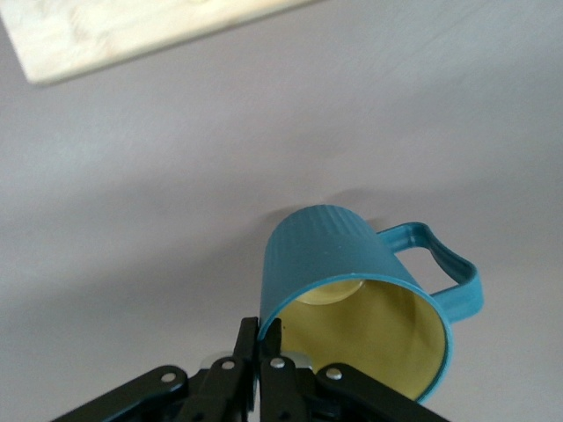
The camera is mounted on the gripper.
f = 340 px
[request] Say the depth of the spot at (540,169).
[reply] ~24.4 centimetres.
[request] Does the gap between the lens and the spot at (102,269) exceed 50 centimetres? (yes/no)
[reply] No.
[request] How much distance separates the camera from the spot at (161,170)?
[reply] ~26.6 centimetres.
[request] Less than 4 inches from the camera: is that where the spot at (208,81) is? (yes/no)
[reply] No.
